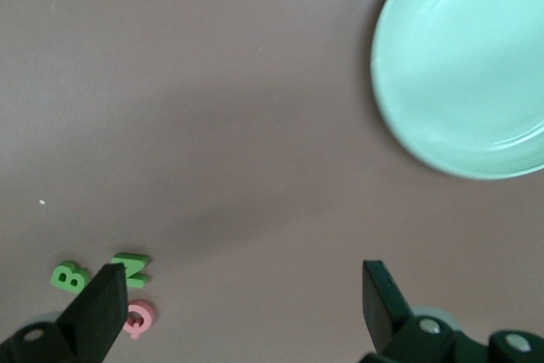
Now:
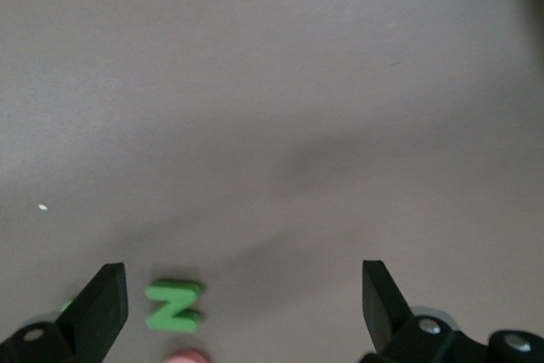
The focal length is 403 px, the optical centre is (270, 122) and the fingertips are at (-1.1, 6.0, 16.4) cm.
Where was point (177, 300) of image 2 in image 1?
[132, 266]
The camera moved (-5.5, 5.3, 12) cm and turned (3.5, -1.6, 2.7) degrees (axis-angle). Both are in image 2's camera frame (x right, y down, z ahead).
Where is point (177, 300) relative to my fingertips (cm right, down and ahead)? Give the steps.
Match in image 1: (132, 266)
Lens distortion: small, but the parallax is too slight for a reliable depth
Estimated depth ≈ 24.9 cm
Right of the camera = (x - centre x) · depth / focal length = (177 - 270) · 24.9 / 403 = -5.7 cm
Down from the camera = (y - centre y) · depth / focal length = (300 - 122) · 24.9 / 403 = 11.0 cm
From the fingertips = (right, down, depth) - fingertips = (-5.7, 11.0, 24.9) - (-1.1, 6.0, 16.4) = (-4.6, 5.0, 8.5) cm
Between the fingers? no
